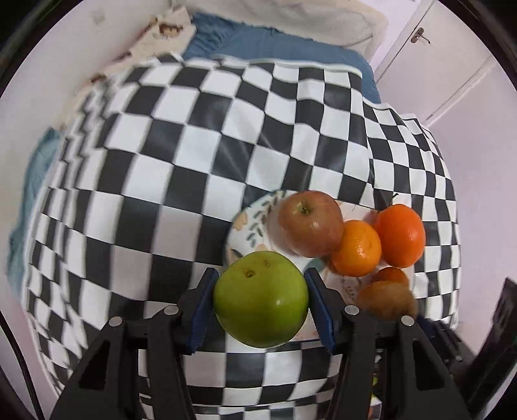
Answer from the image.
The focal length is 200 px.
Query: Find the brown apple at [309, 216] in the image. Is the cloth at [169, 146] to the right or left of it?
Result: Left
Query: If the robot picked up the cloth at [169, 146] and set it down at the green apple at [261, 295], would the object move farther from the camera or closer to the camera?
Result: Closer
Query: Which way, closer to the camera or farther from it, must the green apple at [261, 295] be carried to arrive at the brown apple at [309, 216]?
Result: Farther
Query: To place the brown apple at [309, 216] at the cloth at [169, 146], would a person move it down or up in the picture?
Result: Up
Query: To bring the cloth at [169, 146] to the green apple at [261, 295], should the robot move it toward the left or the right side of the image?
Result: Right
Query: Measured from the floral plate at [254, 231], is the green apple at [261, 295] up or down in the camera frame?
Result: Down
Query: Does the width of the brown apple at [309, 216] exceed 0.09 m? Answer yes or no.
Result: No
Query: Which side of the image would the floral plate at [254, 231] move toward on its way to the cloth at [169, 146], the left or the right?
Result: Left
